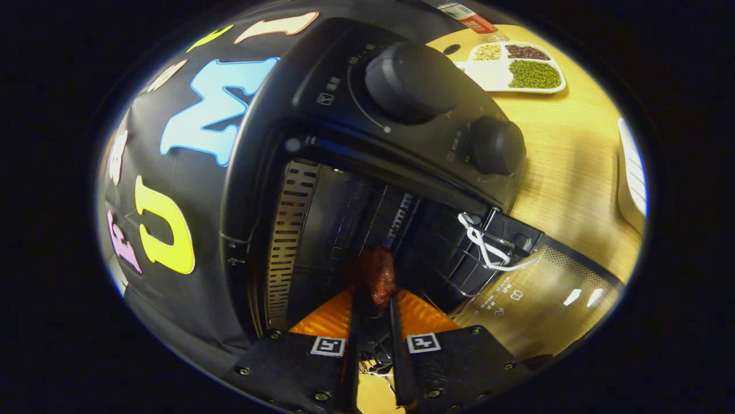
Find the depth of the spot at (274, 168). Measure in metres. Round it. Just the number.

0.06

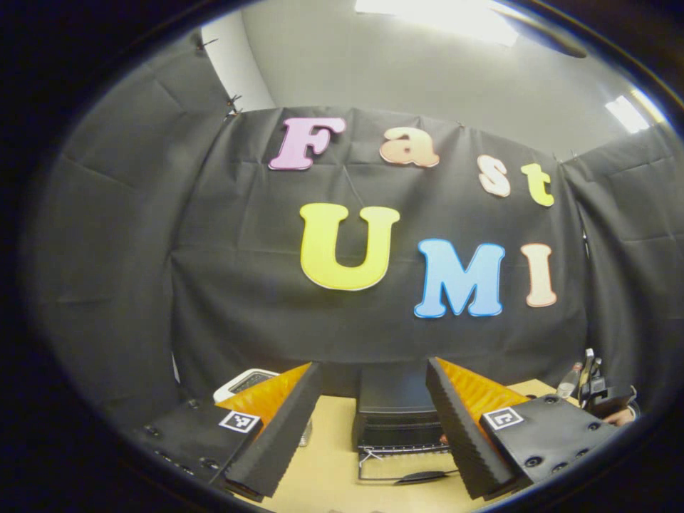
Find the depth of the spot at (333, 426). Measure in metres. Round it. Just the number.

0.48

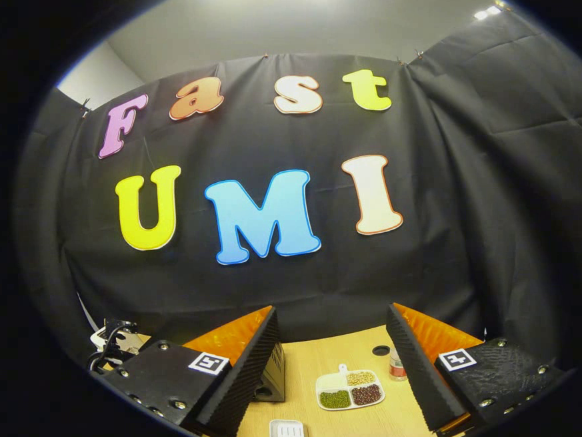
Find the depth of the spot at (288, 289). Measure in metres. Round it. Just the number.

0.64

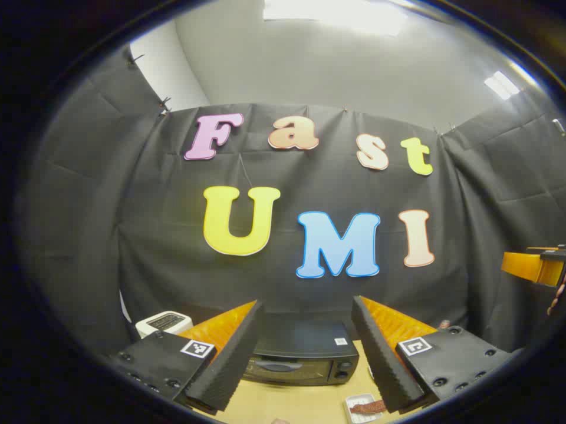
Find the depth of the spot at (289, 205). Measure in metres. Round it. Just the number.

0.81

